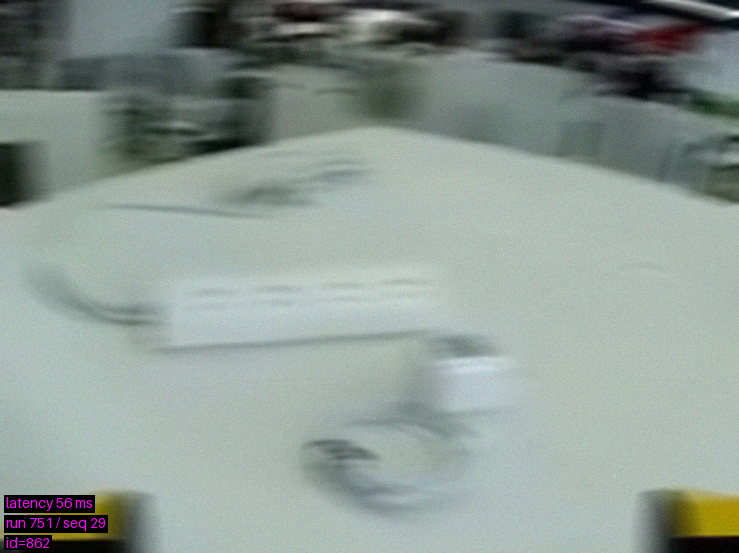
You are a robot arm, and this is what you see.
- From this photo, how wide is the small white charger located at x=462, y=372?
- 56 mm
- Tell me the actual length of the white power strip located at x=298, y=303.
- 199 mm
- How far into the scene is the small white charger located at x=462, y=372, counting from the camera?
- 277 mm
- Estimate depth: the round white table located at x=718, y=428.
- 283 mm
